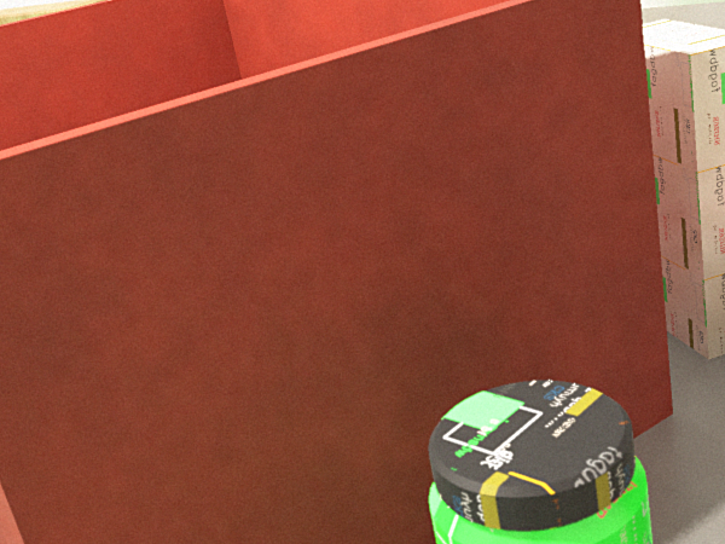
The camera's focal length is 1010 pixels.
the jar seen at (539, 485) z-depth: 10.5 in
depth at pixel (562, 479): 10.5 in
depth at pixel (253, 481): 14.6 in
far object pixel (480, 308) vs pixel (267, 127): pixel (480, 308)
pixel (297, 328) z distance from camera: 14.4 in
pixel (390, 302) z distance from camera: 15.2 in
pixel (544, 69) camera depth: 15.8 in
